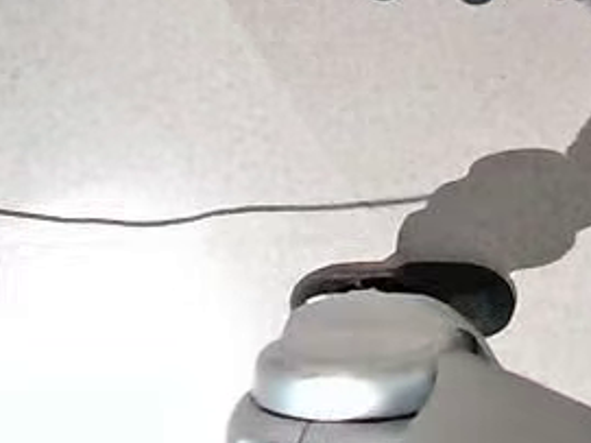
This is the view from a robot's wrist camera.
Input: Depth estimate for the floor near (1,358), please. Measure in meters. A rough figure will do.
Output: roughly 0.61 m
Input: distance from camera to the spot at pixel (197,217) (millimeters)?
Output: roughly 608 mm
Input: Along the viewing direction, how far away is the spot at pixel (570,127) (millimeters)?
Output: roughly 581 mm
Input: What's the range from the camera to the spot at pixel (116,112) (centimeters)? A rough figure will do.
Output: roughly 63 cm
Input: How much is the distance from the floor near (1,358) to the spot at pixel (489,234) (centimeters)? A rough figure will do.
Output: roughly 42 cm
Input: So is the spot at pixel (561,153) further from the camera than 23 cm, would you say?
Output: yes
